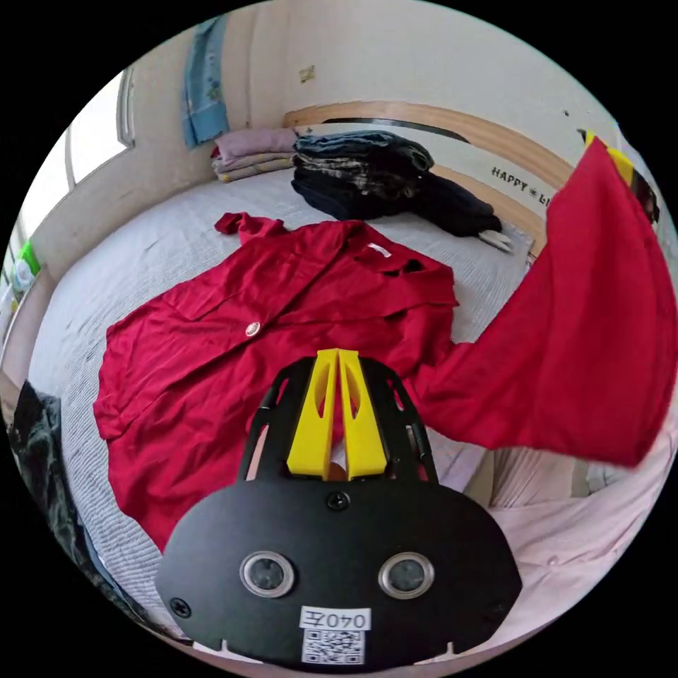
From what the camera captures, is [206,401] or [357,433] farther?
[206,401]

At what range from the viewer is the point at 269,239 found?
1.378 feet

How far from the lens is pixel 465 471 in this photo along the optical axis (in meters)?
0.212

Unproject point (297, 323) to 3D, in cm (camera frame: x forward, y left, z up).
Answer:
(29.6, 6.9, 3.3)

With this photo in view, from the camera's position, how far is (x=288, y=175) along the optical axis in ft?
3.194

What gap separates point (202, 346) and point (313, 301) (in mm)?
195

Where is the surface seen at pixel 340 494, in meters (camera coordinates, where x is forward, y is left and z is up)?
(0.047, 0.001, -0.042)

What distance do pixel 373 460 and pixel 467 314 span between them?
39.6 cm

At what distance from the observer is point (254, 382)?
0.230 m

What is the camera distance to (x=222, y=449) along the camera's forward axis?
0.185 meters

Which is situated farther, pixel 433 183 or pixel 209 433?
pixel 433 183

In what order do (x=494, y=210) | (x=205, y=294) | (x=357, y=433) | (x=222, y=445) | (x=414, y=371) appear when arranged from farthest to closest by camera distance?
1. (x=494, y=210)
2. (x=205, y=294)
3. (x=414, y=371)
4. (x=222, y=445)
5. (x=357, y=433)

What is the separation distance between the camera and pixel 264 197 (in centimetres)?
69.9

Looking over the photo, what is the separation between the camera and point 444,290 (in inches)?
12.97

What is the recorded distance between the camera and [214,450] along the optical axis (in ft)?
0.596

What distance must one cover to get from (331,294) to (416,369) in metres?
0.190

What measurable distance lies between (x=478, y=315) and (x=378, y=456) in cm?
41.9

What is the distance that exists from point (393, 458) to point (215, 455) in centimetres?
21.8

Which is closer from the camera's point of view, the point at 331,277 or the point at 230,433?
the point at 230,433

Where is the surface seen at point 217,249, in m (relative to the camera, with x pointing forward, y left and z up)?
(0.448, 0.344, 0.261)

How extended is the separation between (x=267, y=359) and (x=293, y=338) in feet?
0.153

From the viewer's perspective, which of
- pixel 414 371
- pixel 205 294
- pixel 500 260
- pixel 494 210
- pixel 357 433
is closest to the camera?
pixel 357 433

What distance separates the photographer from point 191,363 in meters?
0.241
